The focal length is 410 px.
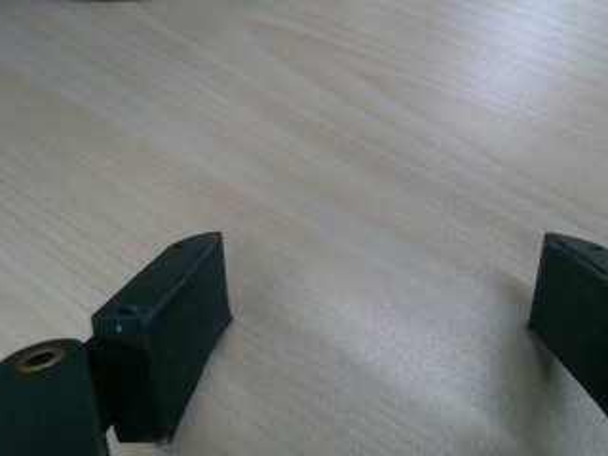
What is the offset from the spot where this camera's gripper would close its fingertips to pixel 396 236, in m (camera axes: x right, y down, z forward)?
(0.007, -0.004, 0.002)

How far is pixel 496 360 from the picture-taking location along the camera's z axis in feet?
0.31

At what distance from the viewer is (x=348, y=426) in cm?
9.2

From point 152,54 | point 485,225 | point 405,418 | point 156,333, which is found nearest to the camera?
point 156,333

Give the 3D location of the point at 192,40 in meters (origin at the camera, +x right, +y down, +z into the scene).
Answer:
(-0.041, -0.071, 0.159)

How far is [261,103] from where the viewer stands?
0.463 feet

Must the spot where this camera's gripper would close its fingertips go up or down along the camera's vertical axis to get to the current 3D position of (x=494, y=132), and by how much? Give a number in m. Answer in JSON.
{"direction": "up", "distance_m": 0.038}

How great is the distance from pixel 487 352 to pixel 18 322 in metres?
0.12

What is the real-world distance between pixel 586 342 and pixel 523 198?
0.06m

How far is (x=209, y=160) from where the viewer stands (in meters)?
0.13

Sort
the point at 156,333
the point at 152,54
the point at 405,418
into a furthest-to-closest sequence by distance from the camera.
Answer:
the point at 152,54, the point at 405,418, the point at 156,333

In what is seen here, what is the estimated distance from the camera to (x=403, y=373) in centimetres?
9.6

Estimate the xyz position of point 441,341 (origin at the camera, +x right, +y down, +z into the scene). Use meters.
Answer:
(0.034, 0.028, 0.099)

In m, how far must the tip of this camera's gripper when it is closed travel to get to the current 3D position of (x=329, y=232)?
0.01

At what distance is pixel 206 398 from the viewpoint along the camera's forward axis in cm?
9.8

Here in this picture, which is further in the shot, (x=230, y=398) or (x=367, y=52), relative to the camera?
(x=367, y=52)

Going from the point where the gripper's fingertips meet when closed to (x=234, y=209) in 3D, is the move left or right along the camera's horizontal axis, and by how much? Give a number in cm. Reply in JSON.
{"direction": "left", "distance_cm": 3.9}

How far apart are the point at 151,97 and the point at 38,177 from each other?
0.04m

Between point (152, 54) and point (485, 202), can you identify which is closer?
point (485, 202)

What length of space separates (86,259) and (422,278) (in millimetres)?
91

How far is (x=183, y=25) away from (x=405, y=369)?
149 mm

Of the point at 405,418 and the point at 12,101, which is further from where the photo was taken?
the point at 12,101

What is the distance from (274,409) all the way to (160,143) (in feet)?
0.29

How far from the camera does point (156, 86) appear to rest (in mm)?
149

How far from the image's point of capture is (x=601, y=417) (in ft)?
0.28

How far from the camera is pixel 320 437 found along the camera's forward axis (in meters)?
0.09

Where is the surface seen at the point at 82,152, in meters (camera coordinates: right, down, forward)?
(-0.069, -0.024, 0.137)
